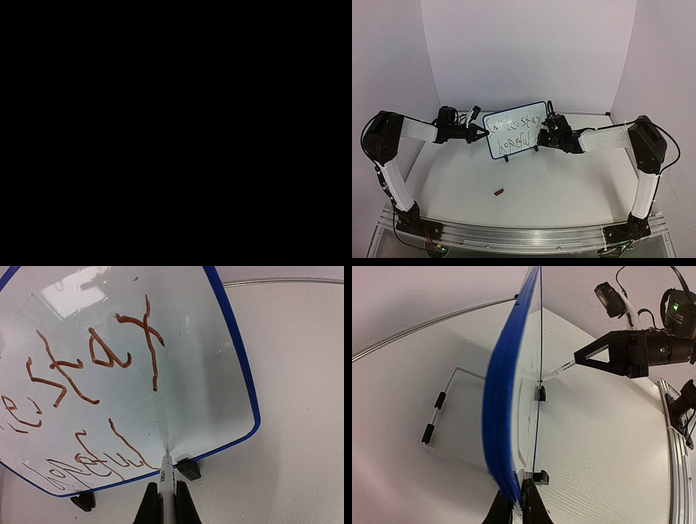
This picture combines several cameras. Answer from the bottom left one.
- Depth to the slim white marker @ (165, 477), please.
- About 101mm.
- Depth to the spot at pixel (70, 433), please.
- About 139mm.
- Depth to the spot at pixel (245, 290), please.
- About 275mm.
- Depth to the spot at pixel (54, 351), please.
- About 95mm.
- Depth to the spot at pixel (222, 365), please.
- About 112mm.
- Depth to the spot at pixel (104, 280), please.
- About 76mm.
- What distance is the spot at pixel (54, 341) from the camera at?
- About 92mm.
